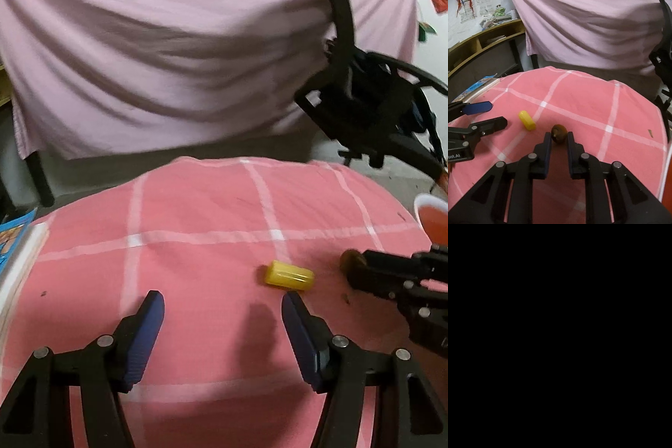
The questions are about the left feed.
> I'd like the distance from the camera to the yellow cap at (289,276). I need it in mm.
138 mm
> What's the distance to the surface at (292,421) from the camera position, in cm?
7.8 cm
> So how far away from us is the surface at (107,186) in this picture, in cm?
94.1 cm
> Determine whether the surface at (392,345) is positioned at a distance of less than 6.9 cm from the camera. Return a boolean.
False
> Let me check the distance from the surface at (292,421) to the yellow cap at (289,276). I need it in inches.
3.4 in
